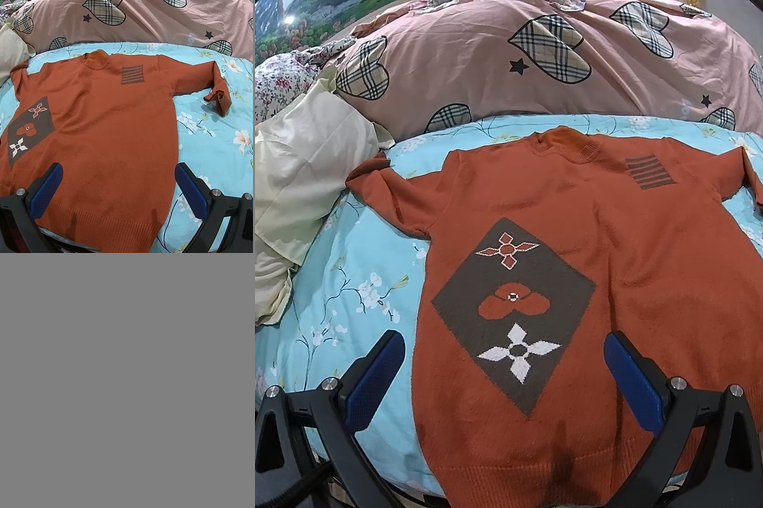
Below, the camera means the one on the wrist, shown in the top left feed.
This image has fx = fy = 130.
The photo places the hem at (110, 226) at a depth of 0.15 m.
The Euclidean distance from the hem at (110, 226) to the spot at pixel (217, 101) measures 0.36 m.
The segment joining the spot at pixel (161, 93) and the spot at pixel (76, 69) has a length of 0.30 m.
